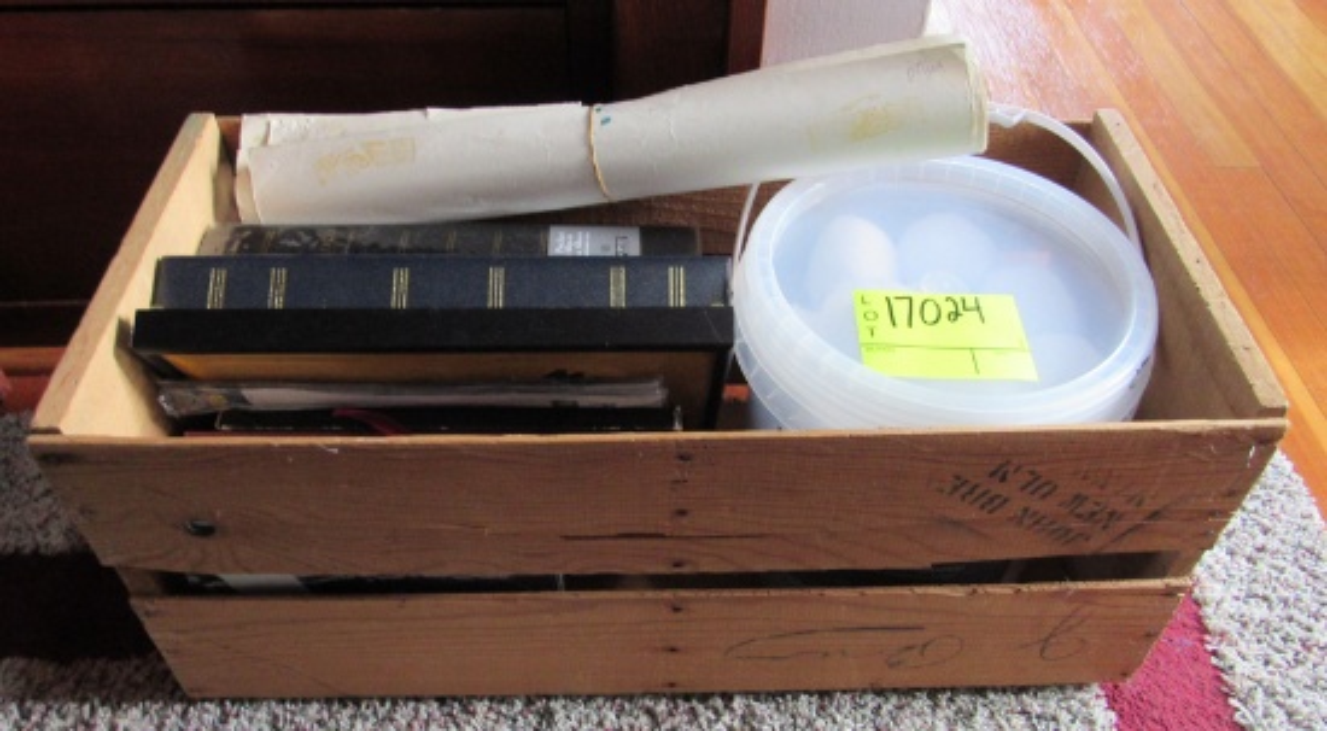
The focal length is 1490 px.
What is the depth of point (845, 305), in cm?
63.7
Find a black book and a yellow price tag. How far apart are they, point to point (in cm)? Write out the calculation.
Black book: at (449, 346), depth: about 60.2 cm
Yellow price tag: at (944, 336), depth: about 62.2 cm
Gap in the image plane: about 20.4 cm
Depth gap = 62.2 - 60.2 = 2.0 cm
Distance = sqrt(gap in the image plane^2 + depth gap^2) = sqrt(20.4^2 + 2.0^2) = 20.5 cm
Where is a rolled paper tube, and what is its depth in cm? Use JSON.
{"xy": [621, 138], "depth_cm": 65.1}
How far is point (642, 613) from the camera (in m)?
0.64
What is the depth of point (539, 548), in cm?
60.7
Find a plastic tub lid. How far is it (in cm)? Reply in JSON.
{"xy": [932, 259], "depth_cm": 66.8}
